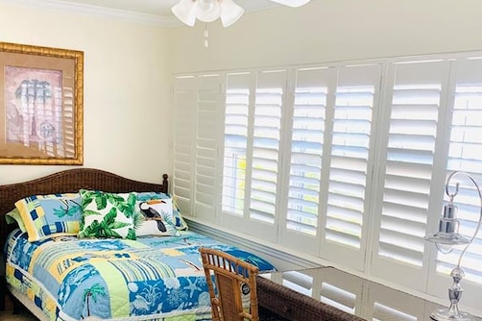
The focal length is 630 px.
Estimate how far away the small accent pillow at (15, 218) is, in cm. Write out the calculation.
Opposite edges: (12, 209), (24, 233)
True size ≈ 21.2 cm
Apparent size = √((24 - 12)² + (233 - 209)²) = 27 px
Distance from the camera = focal length · true size / apparent size = 630 · 21.2 / 27 = 494.7 cm
